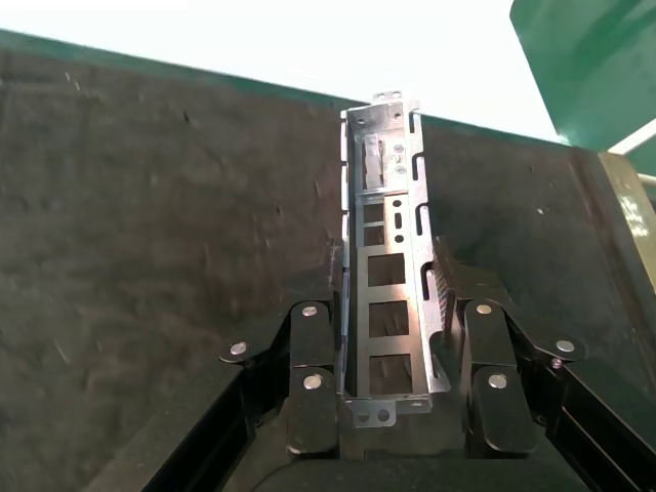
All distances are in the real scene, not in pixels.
**Based on this photo, what's the distance between the spot at pixel (33, 189) and the spot at pixel (60, 165)? Reply in plain English.**
Between the spot at pixel (33, 189) and the spot at pixel (60, 165), the distance is 1.3 centimeters.

**ok so the spot at pixel (60, 165) and the spot at pixel (488, 385), which one is further away from the camera in this shot
Reply in plain English.**
Of the pair the spot at pixel (60, 165) and the spot at pixel (488, 385), the one farther out is the spot at pixel (60, 165).

**How far is the spot at pixel (534, 363) from where the picture was taken? Reply in plain English.**
Along the camera's viewing axis, the spot at pixel (534, 363) is 10.5 centimeters out.

**The spot at pixel (488, 385) is how far from the spot at pixel (75, 216)? Reply in plain English.**
The distance of the spot at pixel (75, 216) from the spot at pixel (488, 385) is about 14.7 centimeters.

**So is the spot at pixel (75, 216) further from the camera than 30 centimeters, would you say? True or false?**
false

